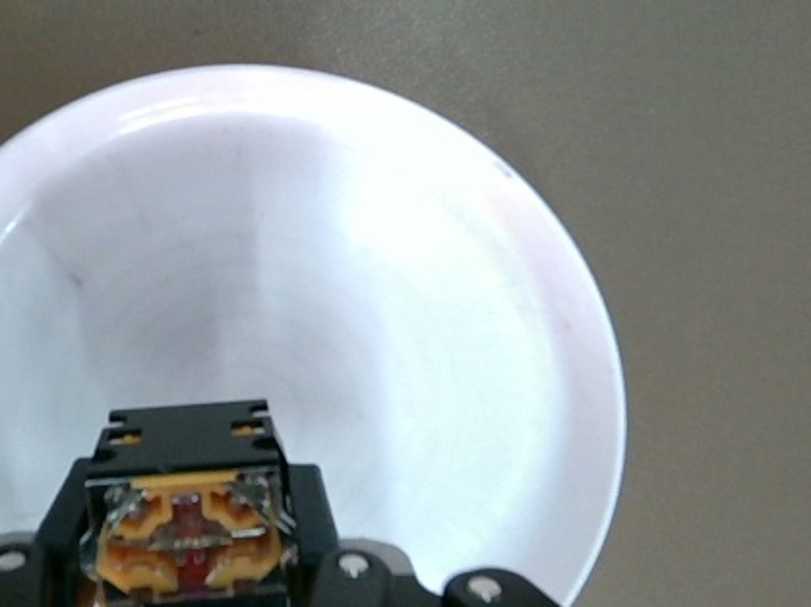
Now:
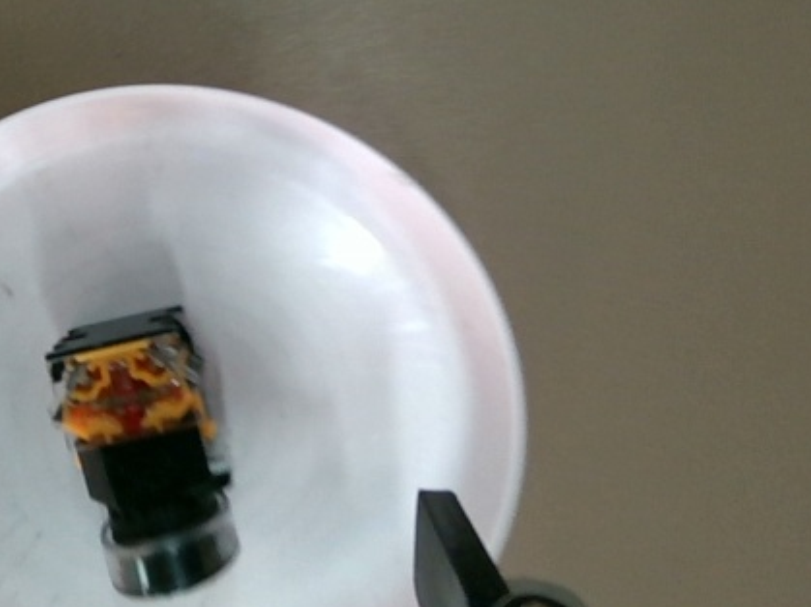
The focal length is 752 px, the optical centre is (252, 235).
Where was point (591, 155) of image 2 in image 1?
[709, 145]
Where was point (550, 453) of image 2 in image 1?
[648, 464]
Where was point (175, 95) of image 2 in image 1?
[258, 76]
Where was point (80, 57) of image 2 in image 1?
[155, 33]
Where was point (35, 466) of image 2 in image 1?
hidden
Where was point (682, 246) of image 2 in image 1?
[807, 246]
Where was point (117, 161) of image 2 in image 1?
[193, 146]
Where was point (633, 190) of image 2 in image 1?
[755, 184]
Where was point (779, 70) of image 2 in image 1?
out of view
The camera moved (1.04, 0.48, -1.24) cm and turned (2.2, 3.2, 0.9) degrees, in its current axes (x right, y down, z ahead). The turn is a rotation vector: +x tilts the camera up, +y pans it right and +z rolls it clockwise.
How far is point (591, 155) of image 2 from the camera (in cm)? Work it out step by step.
Match in image 1: (709, 145)
Lens distortion: small
Without the rotation = (709, 145) rotated by (-2.2, -3.2, -0.9) degrees = (651, 170)
Shift in x = 651 - 591 = 60 px
Pixels from centre = 651 - 252 = 399 px
Depth = (focal length * move right - pixels from centre * move ahead) / shift = (752 * 1.04 - 399 * (-1.24)) / 60 = (782.08 - (-494.76)) / 60 = 1276.84 / 60 = 21.3 cm
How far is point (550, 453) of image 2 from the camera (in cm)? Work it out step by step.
Match in image 1: (648, 464)
Lens distortion: small
Without the rotation = (648, 464) rotated by (-2.2, -3.2, -0.9) degrees = (604, 483)
Shift in x = 604 - 550 = 54 px
Pixels from centre = 604 - 252 = 352 px
Depth = (focal length * move right - pixels from centre * move ahead) / shift = (752 * 1.04 - 352 * (-1.24)) / 54 = (782.08 - (-436.48)) / 54 = 1218.56 / 54 = 22.6 cm
